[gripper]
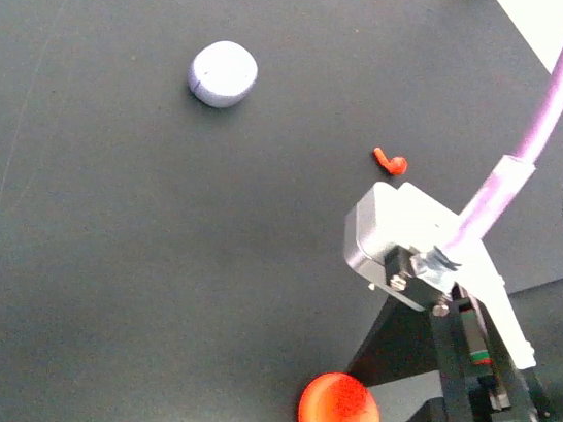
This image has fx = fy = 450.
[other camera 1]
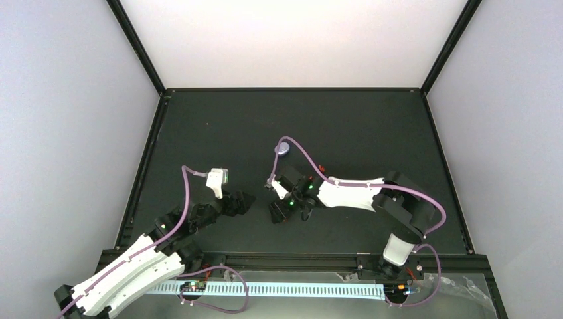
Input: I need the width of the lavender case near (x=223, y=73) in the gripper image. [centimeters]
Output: 4.7 cm.
